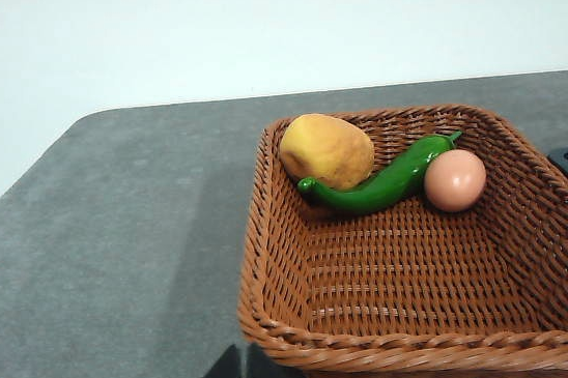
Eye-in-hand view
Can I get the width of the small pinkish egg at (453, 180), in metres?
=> approx. 0.047 m
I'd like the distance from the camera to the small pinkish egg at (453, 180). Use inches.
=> approx. 13.6 in
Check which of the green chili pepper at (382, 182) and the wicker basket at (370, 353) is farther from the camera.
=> the green chili pepper
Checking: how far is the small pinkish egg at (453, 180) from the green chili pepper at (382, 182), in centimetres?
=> approx. 5.0 cm
